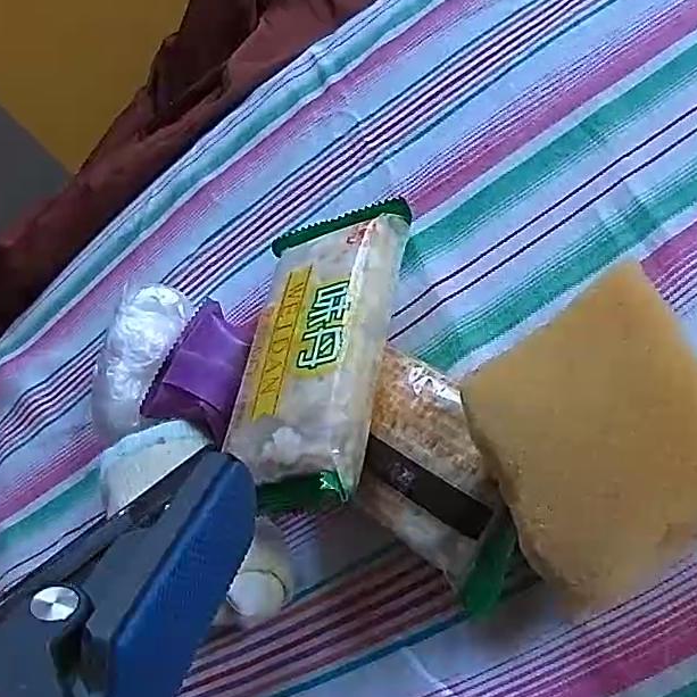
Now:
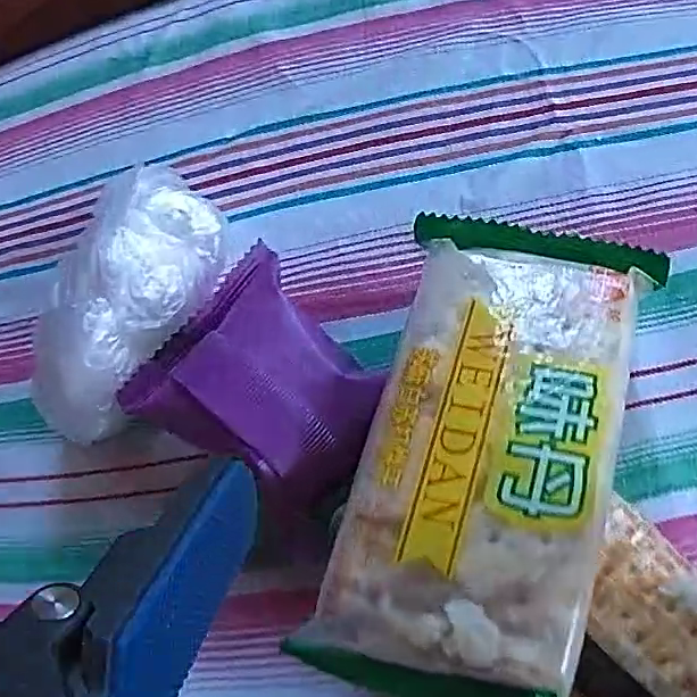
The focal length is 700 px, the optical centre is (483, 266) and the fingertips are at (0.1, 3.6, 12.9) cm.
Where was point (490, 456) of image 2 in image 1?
[294, 345]
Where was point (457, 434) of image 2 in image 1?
[279, 342]
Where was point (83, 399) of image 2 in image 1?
[123, 422]
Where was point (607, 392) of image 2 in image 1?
[358, 287]
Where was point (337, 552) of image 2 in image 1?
[227, 430]
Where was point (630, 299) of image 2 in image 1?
[378, 232]
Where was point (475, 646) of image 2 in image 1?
[287, 452]
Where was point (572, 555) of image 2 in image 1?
[335, 382]
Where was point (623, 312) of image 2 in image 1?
[370, 239]
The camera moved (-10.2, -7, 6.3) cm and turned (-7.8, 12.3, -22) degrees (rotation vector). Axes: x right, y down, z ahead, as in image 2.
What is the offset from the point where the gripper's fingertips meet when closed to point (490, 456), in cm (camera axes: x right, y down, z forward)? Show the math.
In image 1: (294, 345)
Lens distortion: small
Corrected for the turn = (294, 345) rotated by (7.8, -12.3, 22) degrees = (124, 140)
Shift in x = 124 − 490 = -366 px
Pixels from centre = 124 − 483 = -359 px
Depth = (focal length × move right − pixels from centre × move ahead) / shift = (700 × (-10.2) − (-359) × 6.3) / (-366) = (-7140 − (-2261.7)) / (-366) = -4878.3 / (-366) = 13.3 cm
Right of the camera = (x − centre x) × depth / focal length = (490 − 483) × 13.3 / 700 = 0.1 cm
Down from the camera = (y − centre y) × depth / focal length = (456 − 266) × 13.3 / 700 = 3.6 cm
From the fingertips = (right, down, depth) − fingertips = (0.1, 3.6, 13.3) − (0.1, 3.6, 12.9) = (0.0, 0.0, 0.4) cm
Between the fingers? yes
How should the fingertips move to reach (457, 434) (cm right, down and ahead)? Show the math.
In image 1: (279, 342)
Lens distortion: small
Corrected for the turn = (279, 342) rotated by (7.8, -12.3, 22) degrees = (108, 131)
Shift in x = 108 − 457 = -349 px
Pixels from centre = 108 − 483 = -375 px
Depth = (focal length × move right − pixels from centre × move ahead) / shift = (700 × (-10.2) − (-375) × 6.3) / (-349) = (-7140 − (-2362.5)) / (-349) = -4777.5 / (-349) = 13.7 cm
Right of the camera = (x − centre x) × depth / focal length = (457 − 483) × 13.7 / 700 = -0.5 cm
Down from the camera = (y − centre y) × depth / focal length = (434 − 266) × 13.7 / 700 = 3.3 cm
From the fingertips = (right, down, depth) − fingertips = (-0.5, 3.3, 13.7) − (0.1, 3.6, 12.9) = (-0.6, -0.3, 0.8) cm
Between the fingers? maybe
